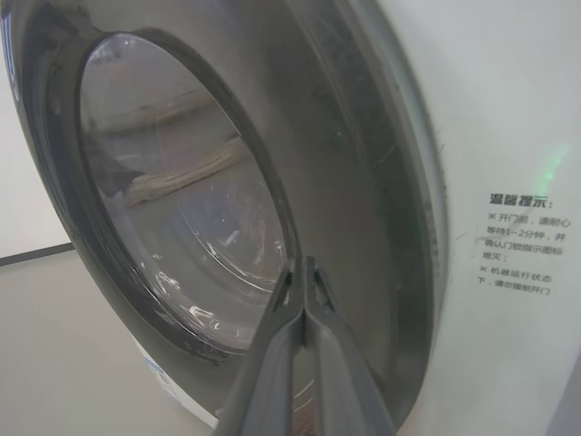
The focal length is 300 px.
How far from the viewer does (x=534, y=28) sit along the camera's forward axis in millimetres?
86

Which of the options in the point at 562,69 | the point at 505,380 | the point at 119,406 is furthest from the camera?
the point at 119,406

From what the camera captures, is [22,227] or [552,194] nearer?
[552,194]

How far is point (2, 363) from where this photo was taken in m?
0.766

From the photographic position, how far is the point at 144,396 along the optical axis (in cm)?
62.9

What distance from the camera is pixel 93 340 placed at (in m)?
0.821

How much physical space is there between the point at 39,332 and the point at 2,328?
15.8 centimetres

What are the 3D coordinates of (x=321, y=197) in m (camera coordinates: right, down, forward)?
(0.012, -0.008, 0.120)

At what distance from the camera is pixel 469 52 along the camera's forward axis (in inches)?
3.86

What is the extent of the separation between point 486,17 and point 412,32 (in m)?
0.023

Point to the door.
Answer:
(355, 182)

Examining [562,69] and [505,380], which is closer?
[562,69]

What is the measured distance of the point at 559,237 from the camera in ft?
0.343

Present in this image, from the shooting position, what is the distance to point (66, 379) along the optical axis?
27.44 inches

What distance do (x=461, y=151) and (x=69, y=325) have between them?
1.148 m

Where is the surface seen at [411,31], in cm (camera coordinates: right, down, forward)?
(4.2, -6.5, 10.2)

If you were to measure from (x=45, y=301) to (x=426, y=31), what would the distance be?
1.375m

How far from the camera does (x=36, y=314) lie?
0.970 metres
